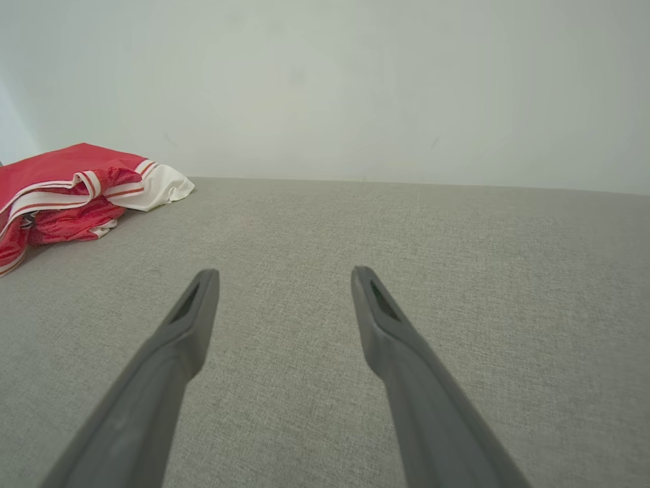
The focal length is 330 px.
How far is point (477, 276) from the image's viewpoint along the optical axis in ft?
0.860

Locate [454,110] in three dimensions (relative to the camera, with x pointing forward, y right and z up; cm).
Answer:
(52.9, 20.1, 20.8)

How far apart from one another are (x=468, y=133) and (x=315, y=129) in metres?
0.259

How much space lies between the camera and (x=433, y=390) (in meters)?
0.070

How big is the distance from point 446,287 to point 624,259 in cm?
14.0

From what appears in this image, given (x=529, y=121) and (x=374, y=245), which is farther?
(x=529, y=121)

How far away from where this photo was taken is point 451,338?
0.221m

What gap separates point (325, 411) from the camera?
19.3cm

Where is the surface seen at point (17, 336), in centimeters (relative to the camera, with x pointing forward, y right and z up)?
(27.5, -28.1, -8.5)

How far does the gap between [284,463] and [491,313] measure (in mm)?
162

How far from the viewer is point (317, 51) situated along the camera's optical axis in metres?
0.543

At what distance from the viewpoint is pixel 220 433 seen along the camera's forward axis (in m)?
0.190

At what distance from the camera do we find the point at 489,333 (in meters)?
0.221

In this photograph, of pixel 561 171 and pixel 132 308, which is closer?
pixel 132 308

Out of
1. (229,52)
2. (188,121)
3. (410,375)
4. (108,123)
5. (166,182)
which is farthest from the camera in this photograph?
(108,123)

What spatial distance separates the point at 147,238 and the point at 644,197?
540 mm

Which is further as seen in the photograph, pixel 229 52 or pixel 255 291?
pixel 229 52

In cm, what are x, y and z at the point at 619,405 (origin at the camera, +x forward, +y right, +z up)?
(17.8, 15.3, -8.4)

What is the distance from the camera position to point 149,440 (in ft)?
0.190

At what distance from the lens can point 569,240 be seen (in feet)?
0.952

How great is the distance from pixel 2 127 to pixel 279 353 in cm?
119.5

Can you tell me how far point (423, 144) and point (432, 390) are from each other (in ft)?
1.836

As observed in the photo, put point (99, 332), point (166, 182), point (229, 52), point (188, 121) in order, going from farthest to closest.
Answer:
point (188, 121) > point (229, 52) > point (166, 182) > point (99, 332)
